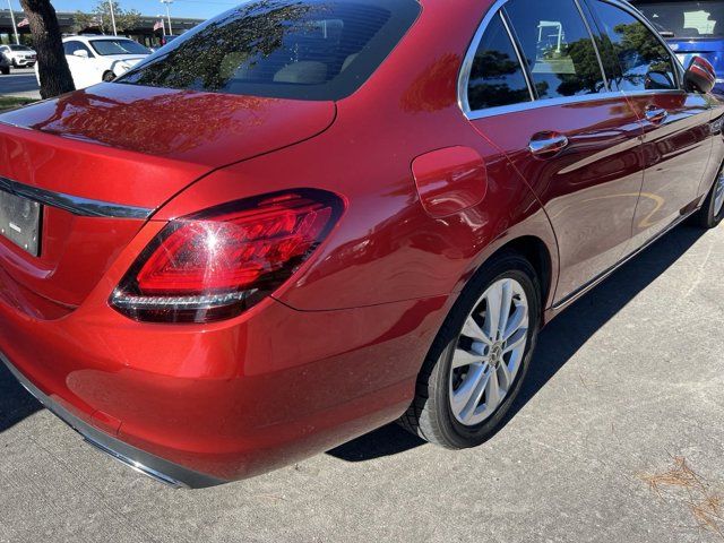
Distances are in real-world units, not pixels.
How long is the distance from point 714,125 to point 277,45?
326 centimetres

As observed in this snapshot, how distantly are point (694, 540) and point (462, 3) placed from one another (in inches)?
77.0

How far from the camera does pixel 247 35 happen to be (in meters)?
2.50

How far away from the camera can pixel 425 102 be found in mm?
2008

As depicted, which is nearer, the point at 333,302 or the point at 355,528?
the point at 333,302

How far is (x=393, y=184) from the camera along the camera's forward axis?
1.78 m

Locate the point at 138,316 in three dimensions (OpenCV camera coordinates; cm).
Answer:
(-55, 11, 157)

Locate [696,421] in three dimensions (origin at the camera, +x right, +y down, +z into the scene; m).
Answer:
(1.38, 0.62, 2.65)

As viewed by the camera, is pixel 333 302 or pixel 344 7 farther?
pixel 344 7

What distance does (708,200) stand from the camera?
490 cm

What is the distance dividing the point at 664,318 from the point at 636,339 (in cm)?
37

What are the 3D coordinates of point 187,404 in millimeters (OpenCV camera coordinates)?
(-429, 326, 1573)

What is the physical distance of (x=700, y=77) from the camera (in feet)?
12.4

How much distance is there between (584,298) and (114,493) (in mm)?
2791

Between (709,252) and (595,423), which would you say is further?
(709,252)

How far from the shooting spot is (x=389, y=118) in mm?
1881

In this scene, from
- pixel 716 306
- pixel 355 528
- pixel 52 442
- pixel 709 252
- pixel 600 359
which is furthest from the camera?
pixel 709 252

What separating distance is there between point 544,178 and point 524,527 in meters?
1.21

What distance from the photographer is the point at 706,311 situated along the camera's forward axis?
3.67 m

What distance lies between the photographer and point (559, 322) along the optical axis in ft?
11.6

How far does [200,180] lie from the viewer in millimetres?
1532

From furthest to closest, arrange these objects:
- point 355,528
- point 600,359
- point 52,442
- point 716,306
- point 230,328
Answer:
1. point 716,306
2. point 600,359
3. point 52,442
4. point 355,528
5. point 230,328

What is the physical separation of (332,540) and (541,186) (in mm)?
1414
